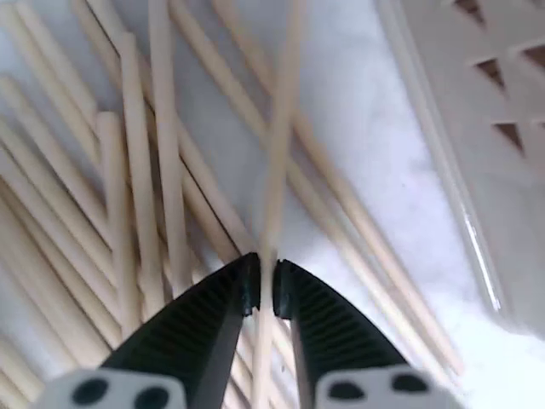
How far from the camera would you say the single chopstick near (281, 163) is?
13.0 centimetres.

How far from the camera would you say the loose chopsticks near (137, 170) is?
12.2 centimetres.

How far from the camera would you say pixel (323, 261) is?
14.1 centimetres.

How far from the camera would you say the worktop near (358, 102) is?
12.9 centimetres.

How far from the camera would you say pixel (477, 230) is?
14.2 centimetres.

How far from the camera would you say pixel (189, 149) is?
12.6 centimetres.

